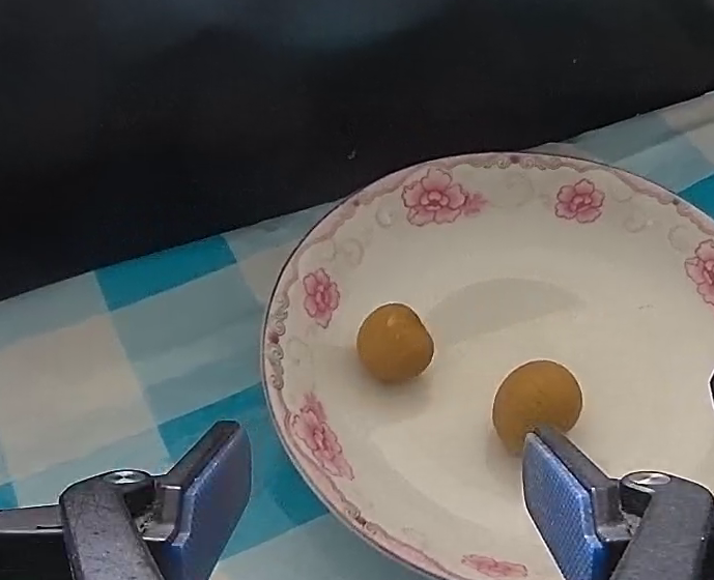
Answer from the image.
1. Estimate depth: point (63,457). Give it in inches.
9.9
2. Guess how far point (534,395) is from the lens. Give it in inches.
9.2
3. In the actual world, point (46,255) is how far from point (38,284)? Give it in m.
0.014
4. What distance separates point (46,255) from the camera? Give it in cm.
30.1
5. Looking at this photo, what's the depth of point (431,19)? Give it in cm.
29.4
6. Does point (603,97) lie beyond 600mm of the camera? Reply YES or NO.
NO.
